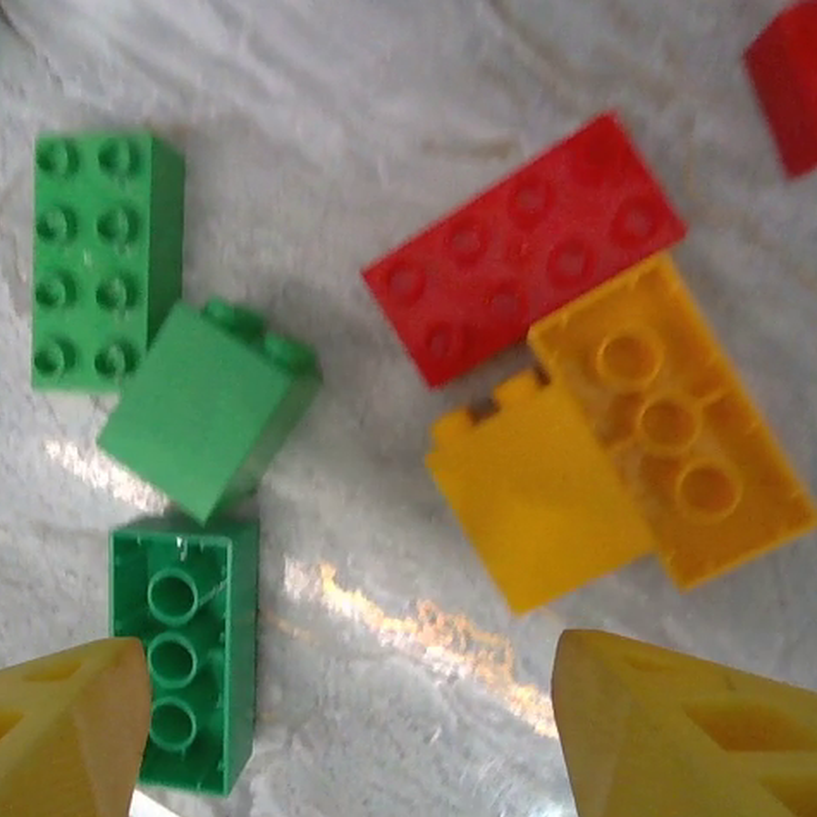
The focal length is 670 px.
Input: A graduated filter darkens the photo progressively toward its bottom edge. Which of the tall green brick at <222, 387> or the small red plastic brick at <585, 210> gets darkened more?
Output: the tall green brick
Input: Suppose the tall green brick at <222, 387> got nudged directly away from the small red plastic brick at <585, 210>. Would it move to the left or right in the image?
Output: left
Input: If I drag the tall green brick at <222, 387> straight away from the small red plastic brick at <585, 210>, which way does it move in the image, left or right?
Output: left
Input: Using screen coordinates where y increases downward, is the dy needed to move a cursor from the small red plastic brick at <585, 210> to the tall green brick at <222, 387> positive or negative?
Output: positive
